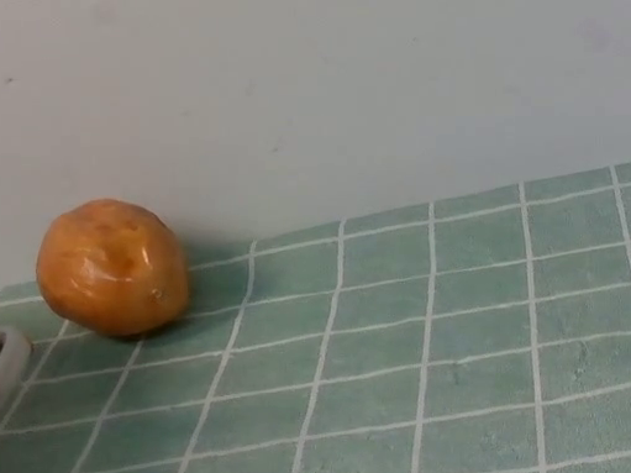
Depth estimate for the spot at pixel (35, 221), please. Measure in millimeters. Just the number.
612
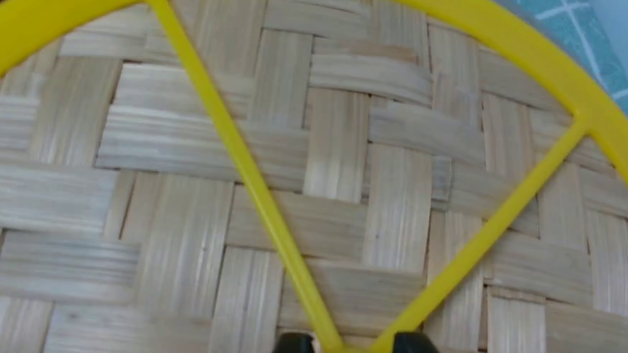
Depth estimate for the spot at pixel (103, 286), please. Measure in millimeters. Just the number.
108
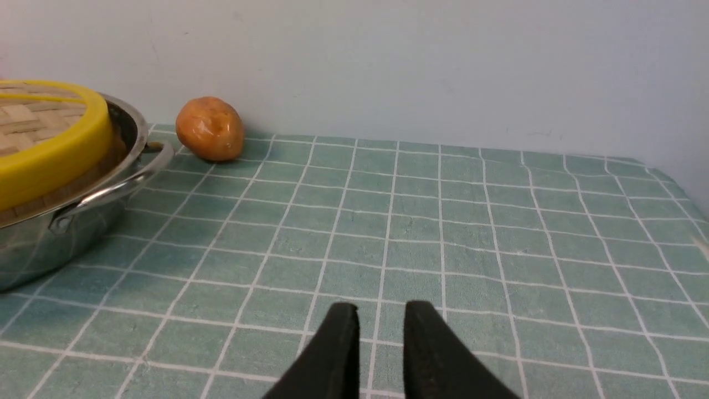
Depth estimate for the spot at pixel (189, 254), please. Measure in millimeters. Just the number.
393
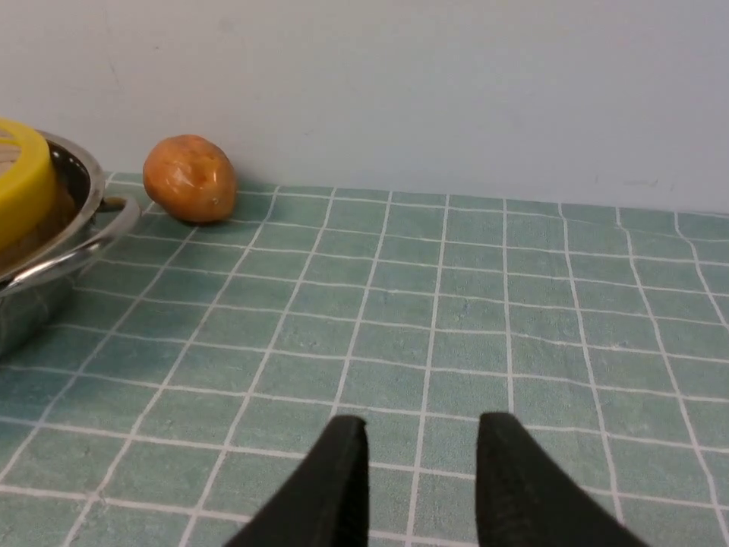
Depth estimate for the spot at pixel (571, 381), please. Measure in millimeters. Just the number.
384
